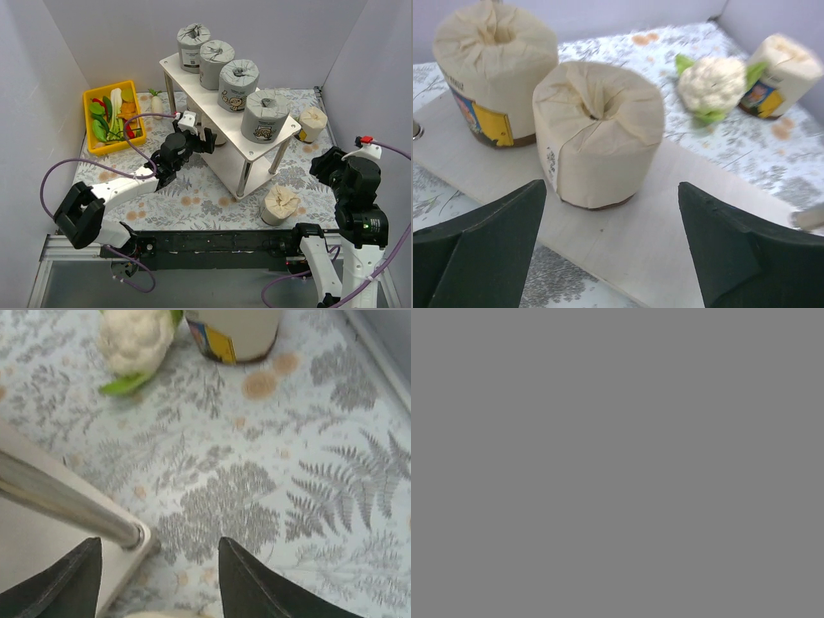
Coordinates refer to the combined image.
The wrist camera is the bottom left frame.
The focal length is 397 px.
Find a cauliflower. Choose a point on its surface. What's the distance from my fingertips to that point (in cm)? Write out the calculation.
Where the fingertips would meet: pixel (158, 547), depth ≈ 14.9 cm
Cauliflower: pixel (134, 335), depth ≈ 46.0 cm
Forward = object depth - fingertip depth = 46.0 - 14.9 = 31.1 cm
Right of the fingertips ≈ -3.1 cm
Down from the fingertips ≈ -20.7 cm
Total distance = √(forward² + right² + down²) = √(31.1² + (-3.1)² + (-20.7)²) = 37.5 cm
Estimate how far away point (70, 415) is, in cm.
54.9
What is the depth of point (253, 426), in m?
0.462
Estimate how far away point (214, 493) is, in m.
0.453
